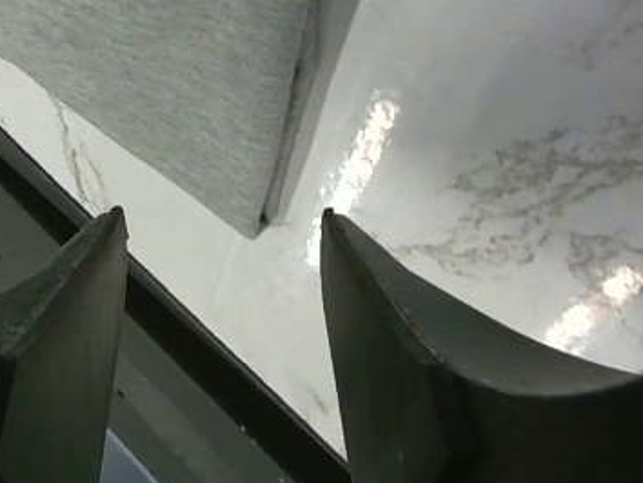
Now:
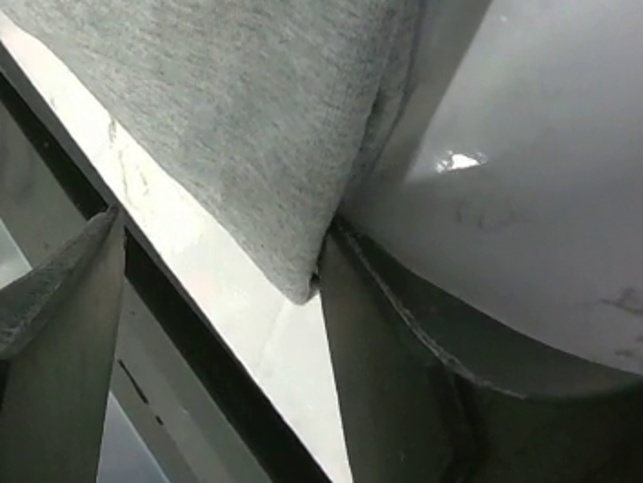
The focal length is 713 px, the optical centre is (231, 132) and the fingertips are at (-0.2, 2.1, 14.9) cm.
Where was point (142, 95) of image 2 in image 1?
[111, 94]
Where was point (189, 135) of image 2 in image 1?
[154, 119]
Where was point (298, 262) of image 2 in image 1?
[253, 198]
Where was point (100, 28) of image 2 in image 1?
[76, 44]
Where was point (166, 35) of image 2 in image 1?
[134, 43]
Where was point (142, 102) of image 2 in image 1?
[111, 100]
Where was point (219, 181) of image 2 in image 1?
[180, 152]
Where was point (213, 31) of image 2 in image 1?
[172, 35]
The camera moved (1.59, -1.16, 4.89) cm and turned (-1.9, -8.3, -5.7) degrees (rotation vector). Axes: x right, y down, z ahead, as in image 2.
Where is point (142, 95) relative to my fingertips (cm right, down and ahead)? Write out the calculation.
Match in image 1: (111, 94)
Lens distortion: small
Corrected for the turn = (111, 94) rotated by (1.9, 8.3, 5.7) degrees = (221, 64)
Disparity in x = 221 − 142 = 79 px
Pixels from centre = 221 − 231 = -10 px
Depth = (focal length × move right − pixels from centre × move ahead) / disparity = (713 × 1.59 − (-10) × 4.89) / 79 = (1133.67 − (-48.9)) / 79 = 1182.57 / 79 = 15.0 cm
Right of the camera = (x − centre x) × depth / focal length = (142 − 231) × 15.0 / 713 = -1.9 cm
Down from the camera = (y − centre y) × depth / focal length = (95 − 132) × 15.0 / 713 = -0.8 cm
Offset = (right, down, depth) − fingertips = (-1.9, -0.8, 15.0) − (-0.2, 2.1, 14.9) = (-1.7, -2.9, 0.1) cm
Between the fingers? no
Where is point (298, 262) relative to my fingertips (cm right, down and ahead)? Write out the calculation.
Match in image 1: (253, 198)
Lens distortion: small
Corrected for the turn = (253, 198) rotated by (1.9, 8.3, 5.7) degrees = (352, 182)
Disparity in y = 182 − 262 = -80 px
Pixels from centre = 182 − 132 = 50 px
Depth = (focal length × move down − pixels from centre × move ahead) / disparity = (713 × (-1.16) − 50 × 4.89) / (-80) = (-827.08 − 244.5) / (-80) = -1071.58 / (-80) = 13.4 cm
Right of the camera = (x − centre x) × depth / focal length = (298 − 231) × 13.4 / 713 = 1.3 cm
Down from the camera = (y − centre y) × depth / focal length = (262 − 132) × 13.4 / 713 = 2.4 cm
Offset = (right, down, depth) − fingertips = (1.3, 2.4, 13.4) − (-0.2, 2.1, 14.9) = (1.5, 0.3, -1.5) cm
Between the fingers? yes
